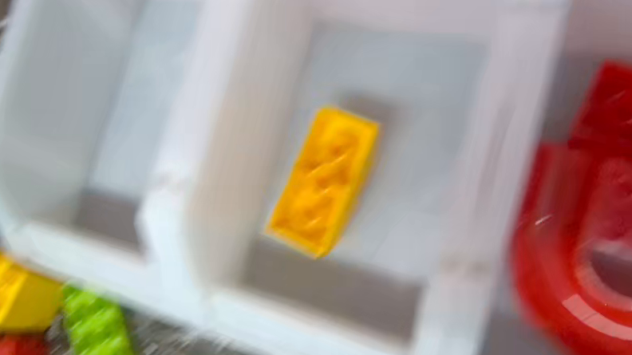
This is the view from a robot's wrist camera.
Suppose the frame gets spun around a half turn. Would the yellow cube @ <12, 297> then be to the left or right of the yellow lego @ <315, 204>?
right
Trimming the picture from its left side, which would disappear sooner: the yellow lego @ <315, 204> or the yellow cube @ <12, 297>?
the yellow cube
